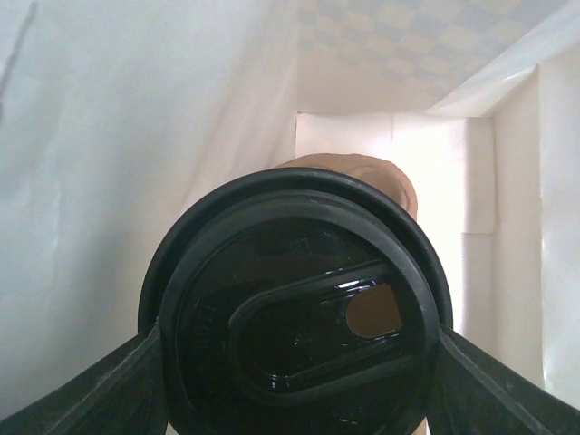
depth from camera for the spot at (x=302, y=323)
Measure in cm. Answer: About 9.0 cm
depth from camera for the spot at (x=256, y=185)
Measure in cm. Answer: About 9.7 cm
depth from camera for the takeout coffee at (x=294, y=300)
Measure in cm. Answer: About 8.8 cm
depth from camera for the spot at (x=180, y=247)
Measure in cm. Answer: About 9.7 cm
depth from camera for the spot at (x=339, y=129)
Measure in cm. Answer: About 27.3 cm
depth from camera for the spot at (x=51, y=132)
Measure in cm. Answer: About 17.7 cm
